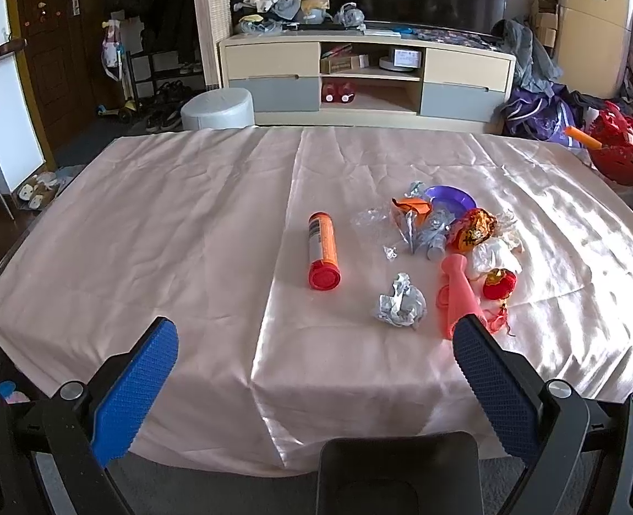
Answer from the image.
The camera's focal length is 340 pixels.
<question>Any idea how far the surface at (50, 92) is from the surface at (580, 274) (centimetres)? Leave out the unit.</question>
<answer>255.5</answer>
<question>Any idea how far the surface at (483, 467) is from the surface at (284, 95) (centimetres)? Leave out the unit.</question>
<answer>166.0</answer>
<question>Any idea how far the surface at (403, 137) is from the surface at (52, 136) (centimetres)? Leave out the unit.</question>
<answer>218.1</answer>
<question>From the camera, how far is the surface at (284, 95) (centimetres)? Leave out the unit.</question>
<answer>153.5</answer>
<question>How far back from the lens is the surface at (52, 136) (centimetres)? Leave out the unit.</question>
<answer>158.7</answer>
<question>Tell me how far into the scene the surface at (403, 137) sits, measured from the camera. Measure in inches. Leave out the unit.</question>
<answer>23.8</answer>
